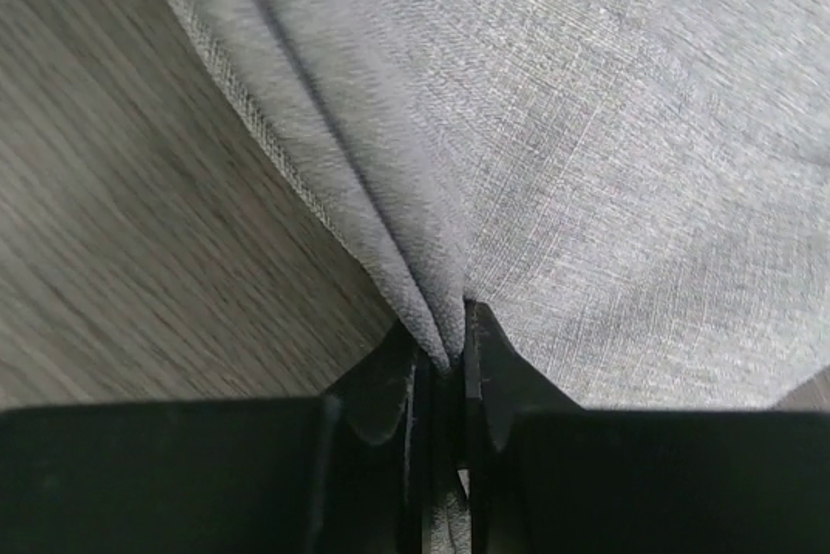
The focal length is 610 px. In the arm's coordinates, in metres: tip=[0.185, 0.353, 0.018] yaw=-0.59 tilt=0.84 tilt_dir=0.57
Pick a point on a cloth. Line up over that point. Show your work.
Cloth: pixel (632, 110)
Where the gripper would land: (450, 315)
Offset right in the image ≈ 0.052 m
Offset up in the image ≈ 0.052 m
Image right, in the arm's axes = (cos(yaw), sin(yaw)) = (cos(-0.59), sin(-0.59)) = (0.831, -0.556)
Image up, in the arm's axes = (-sin(yaw), cos(yaw)) = (0.556, 0.831)
Move = offset right × image right + offset up × image up = 0.052 × (0.831, -0.556) + 0.052 × (0.556, 0.831) = (0.072, 0.014) m
Target = tip + move = (0.185, 0.353) + (0.072, 0.014) = (0.257, 0.367) m
Distance to move = √(0.072² + 0.014²) = 0.073 m
Lined up to begin with (within 0.02 m)? 0.073 ≥ 0.02, so no
